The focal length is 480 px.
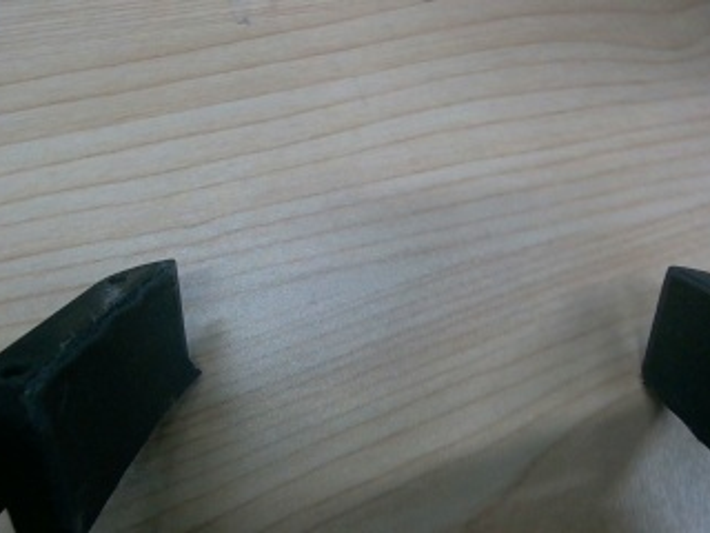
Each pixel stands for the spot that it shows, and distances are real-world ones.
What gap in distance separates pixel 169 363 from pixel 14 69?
106 mm

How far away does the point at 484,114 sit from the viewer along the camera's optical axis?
122 millimetres

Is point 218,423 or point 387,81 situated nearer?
point 218,423

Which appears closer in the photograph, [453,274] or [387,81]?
[453,274]

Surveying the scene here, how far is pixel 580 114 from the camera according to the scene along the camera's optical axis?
122 mm

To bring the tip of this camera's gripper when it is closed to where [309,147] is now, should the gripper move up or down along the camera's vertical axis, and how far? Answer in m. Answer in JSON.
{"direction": "up", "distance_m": 0.037}

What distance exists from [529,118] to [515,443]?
0.079m

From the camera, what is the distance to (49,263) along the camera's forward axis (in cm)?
10.6

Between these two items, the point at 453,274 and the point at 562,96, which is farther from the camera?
the point at 562,96

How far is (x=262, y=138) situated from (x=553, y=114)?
0.074 meters

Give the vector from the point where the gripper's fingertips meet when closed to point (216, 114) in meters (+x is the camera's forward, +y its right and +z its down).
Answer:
(0.009, -0.048, -0.046)

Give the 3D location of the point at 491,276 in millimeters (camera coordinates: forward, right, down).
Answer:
(102, 29, 2)

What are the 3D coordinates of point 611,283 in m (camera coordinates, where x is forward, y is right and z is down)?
(0.102, 0.055, 0.004)

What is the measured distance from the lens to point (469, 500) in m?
0.086

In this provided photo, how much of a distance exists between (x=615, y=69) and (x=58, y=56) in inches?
5.95

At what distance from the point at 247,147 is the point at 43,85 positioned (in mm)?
59

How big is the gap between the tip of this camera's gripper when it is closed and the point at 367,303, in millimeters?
17

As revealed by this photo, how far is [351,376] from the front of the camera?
0.311 feet

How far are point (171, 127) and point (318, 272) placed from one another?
0.055 m

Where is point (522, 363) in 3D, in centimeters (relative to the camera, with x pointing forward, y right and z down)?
(9.4, 3.3, 1.9)

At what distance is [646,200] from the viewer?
11.0cm

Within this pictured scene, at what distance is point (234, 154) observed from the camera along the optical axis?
0.117 m

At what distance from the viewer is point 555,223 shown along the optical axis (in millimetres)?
108

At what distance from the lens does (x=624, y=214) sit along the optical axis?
0.109 metres

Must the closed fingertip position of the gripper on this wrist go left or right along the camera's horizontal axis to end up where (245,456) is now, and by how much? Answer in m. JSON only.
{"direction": "left", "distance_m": 0.034}
